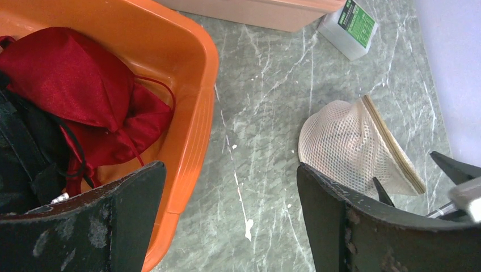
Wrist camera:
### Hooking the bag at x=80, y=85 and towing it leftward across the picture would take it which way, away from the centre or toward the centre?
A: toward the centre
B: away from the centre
B

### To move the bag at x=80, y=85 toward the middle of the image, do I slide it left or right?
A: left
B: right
B

